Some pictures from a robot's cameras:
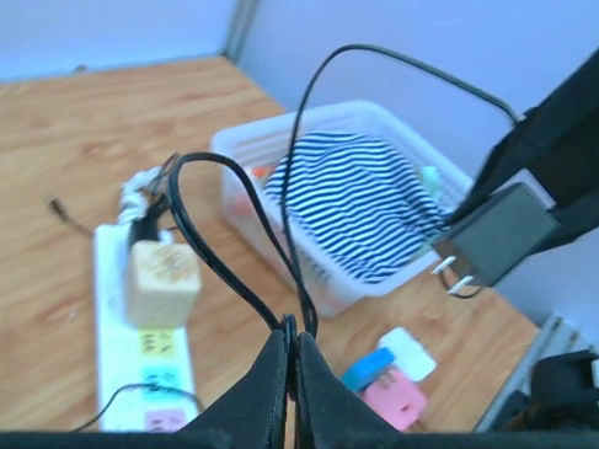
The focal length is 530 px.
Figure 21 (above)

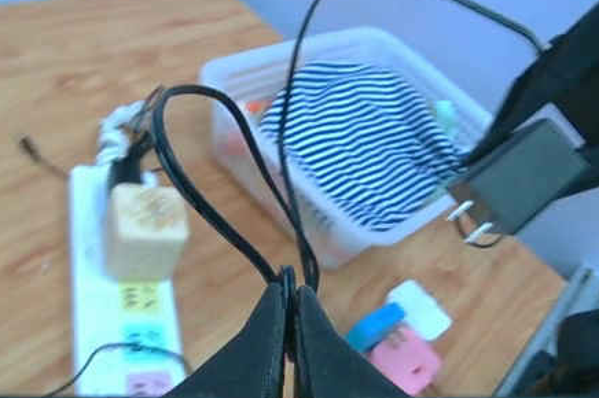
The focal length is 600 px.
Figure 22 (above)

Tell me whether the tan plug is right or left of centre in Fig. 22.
left
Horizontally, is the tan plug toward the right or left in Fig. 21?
left
